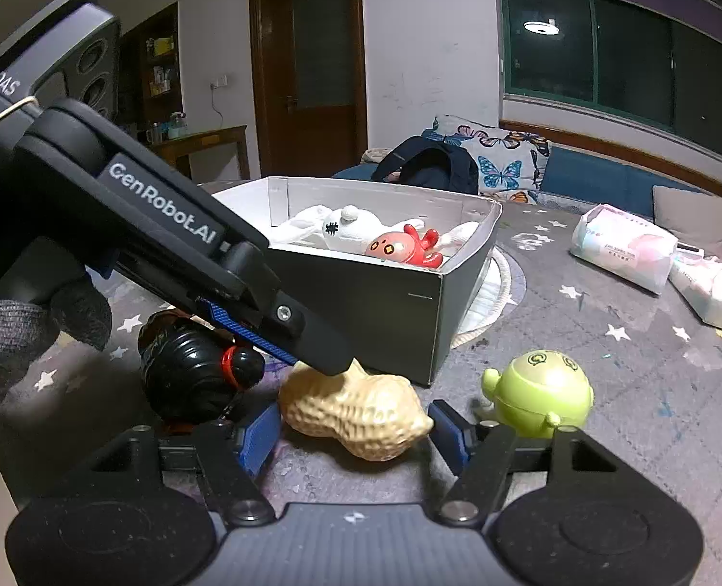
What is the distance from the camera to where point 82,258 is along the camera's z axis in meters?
0.104

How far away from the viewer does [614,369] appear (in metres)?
0.203

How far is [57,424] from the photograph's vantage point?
0.165 m

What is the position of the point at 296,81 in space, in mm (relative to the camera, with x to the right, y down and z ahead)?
(-480, -1634, 2366)

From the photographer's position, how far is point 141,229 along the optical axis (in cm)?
7.5

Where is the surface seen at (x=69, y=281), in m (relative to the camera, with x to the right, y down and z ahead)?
(-0.111, -0.007, 0.103)

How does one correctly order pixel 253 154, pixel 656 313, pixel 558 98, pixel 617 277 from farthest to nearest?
1. pixel 253 154
2. pixel 558 98
3. pixel 617 277
4. pixel 656 313

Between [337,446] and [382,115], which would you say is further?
[382,115]

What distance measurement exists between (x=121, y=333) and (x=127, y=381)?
2.84 inches

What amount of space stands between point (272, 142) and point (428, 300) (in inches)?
103.31

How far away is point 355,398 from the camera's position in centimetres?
13.2

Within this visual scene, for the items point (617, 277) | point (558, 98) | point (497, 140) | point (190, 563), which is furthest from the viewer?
point (558, 98)

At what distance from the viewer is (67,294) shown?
10.1 centimetres

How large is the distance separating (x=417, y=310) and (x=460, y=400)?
6.1 cm

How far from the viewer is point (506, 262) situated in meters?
0.355

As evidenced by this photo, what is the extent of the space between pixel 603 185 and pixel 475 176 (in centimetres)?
82.9

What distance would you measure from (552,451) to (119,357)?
285mm

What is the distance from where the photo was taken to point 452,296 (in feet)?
0.616

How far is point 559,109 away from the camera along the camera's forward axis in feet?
6.213

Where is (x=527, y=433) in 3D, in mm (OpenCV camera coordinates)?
(74, 61, 137)

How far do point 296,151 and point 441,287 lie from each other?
2.699 m

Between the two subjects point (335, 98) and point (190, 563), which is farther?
point (335, 98)

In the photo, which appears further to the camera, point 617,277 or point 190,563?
point 617,277
